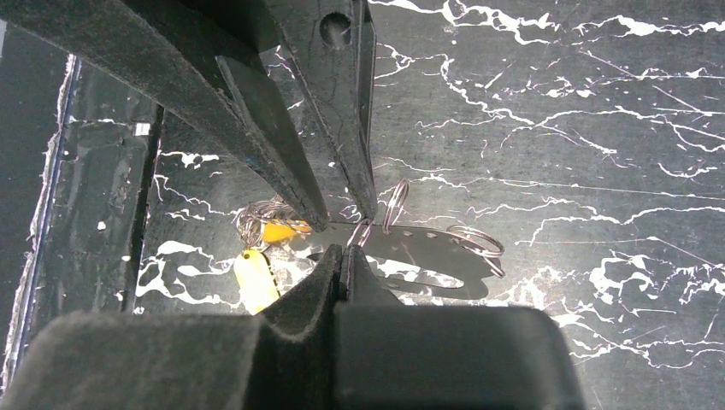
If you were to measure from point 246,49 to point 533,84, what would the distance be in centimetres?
21.6

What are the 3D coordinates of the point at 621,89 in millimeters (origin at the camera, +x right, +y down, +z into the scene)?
(189, -88, 268)

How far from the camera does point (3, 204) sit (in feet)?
0.849

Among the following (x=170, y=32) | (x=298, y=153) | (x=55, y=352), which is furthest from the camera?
(x=298, y=153)

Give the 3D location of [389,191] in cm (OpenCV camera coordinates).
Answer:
(1.8, -1.2, 26.0)

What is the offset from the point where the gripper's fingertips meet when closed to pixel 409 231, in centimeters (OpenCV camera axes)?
(4.0, -0.2, 10.6)

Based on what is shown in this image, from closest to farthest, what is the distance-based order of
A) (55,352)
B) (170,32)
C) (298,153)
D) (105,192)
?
(55,352), (170,32), (298,153), (105,192)

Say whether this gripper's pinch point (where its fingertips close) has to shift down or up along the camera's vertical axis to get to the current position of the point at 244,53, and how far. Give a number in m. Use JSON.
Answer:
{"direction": "up", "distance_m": 0.074}

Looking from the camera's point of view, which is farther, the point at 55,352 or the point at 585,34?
the point at 585,34

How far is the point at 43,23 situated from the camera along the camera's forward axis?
7.3 cm

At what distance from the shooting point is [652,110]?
266 millimetres

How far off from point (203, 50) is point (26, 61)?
27.9 cm

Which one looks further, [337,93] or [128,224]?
[128,224]

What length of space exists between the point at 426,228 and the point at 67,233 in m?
0.252

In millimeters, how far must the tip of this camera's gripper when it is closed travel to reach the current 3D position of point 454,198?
133

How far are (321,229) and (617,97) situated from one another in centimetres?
24.8

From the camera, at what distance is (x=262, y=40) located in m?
0.141

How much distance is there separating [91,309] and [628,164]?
39.0 centimetres

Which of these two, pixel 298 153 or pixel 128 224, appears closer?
pixel 298 153

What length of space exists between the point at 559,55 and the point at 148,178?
12.33 inches

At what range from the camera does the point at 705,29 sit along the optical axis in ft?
0.899

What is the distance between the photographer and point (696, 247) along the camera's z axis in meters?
0.252

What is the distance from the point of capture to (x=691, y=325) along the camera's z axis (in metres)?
0.245

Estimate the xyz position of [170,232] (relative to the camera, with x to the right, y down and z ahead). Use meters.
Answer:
(-0.134, 0.017, 0.257)

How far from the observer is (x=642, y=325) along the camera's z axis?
24.5cm

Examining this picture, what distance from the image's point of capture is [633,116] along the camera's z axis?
265 millimetres

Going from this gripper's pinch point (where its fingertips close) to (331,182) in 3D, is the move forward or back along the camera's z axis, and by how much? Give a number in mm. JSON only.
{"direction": "forward", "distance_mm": 112}
